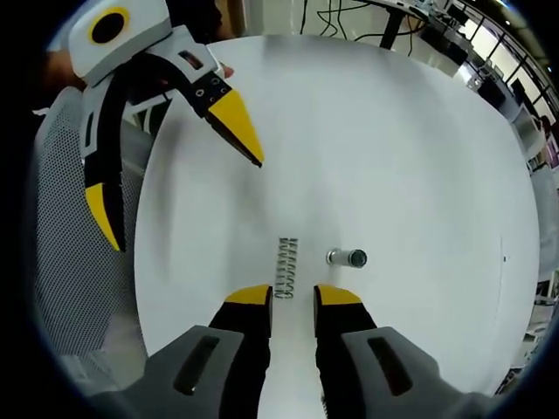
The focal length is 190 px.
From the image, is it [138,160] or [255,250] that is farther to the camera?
[138,160]

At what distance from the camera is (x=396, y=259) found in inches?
6.02

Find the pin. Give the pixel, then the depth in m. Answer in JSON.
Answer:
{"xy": [348, 258], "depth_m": 0.103}

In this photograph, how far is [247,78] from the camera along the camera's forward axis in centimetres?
21.6

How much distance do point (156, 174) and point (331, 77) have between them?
0.881ft

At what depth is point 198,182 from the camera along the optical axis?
0.173m

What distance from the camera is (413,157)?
7.23 inches

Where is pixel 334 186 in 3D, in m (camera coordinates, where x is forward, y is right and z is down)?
(0.172, 0.046, -0.019)

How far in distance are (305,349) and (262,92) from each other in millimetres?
293

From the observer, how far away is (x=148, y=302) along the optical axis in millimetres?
137

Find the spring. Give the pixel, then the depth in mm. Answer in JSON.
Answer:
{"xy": [286, 267], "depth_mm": 152}

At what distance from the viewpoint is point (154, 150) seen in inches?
7.28

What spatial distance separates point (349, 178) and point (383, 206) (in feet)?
0.144

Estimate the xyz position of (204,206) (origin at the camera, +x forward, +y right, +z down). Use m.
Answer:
(0.166, -0.079, 0.001)

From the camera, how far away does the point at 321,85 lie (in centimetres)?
21.3

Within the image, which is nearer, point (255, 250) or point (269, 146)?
point (255, 250)

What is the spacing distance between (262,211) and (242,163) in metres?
0.054

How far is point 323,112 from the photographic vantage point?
0.198m
